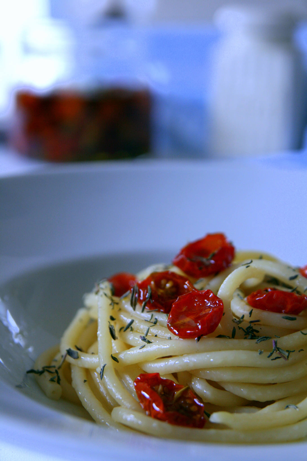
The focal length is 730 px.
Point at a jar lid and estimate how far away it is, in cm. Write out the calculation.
Location: (256, 21)
Endpoints: (213, 17), (295, 23)
Apparent size = √((295 - 213)² + (23 - 17)²) = 82 px
Real size ≈ 5.7 cm
Distance from the camera = focal length × real size / apparent size = 730 × 5.7 / 82 = 50.7 cm
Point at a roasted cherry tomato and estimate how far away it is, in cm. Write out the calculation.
Location: (169, 400)
Endpoints: (134, 381), (204, 421)
Apparent size = √((204 - 134)² + (421 - 381)²) = 81 px
Real size ≈ 2.8 cm
Distance from the camera = focal length × real size / apparent size = 730 × 2.8 / 81 = 25.2 cm
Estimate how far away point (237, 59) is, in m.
0.520
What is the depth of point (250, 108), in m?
0.520
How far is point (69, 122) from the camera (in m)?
0.468
